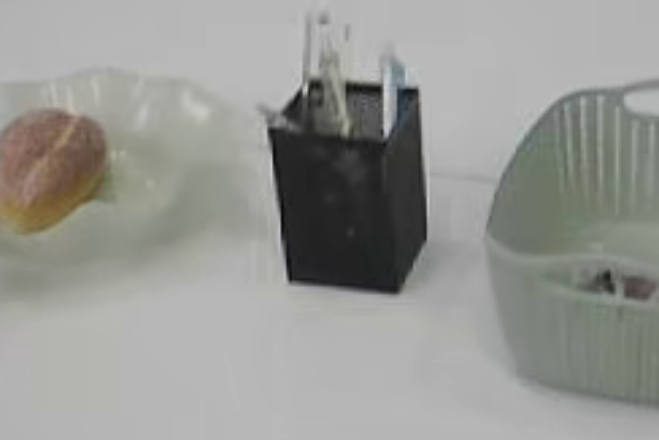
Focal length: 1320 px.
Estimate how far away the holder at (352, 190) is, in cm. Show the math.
True size: about 9.1 cm
Edges: (280, 195), (425, 185)
Size in pixels = sqrt((425 - 280)^2 + (195 - 185)^2) = 145 px
Depth = focal length * true size / size in pixels = 1320 * 9.1 / 145 = 82.8 cm
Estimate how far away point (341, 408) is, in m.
0.706
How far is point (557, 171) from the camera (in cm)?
80.9
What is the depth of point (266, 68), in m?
1.077
